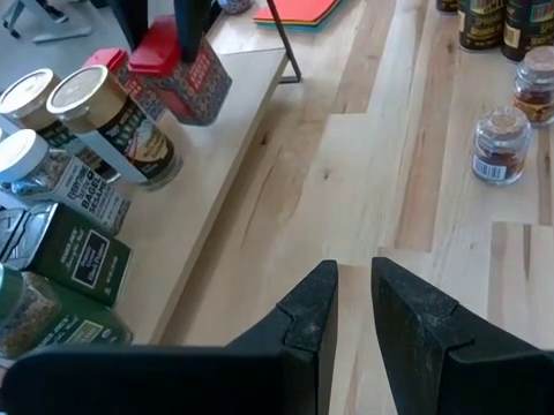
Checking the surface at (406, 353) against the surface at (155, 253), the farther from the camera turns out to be the surface at (155, 253).
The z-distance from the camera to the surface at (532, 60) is 29 cm.
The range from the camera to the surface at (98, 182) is 36 cm.
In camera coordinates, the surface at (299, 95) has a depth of 47 cm.
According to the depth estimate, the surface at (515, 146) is 26 cm from the camera.
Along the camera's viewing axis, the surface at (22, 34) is 379 cm out.
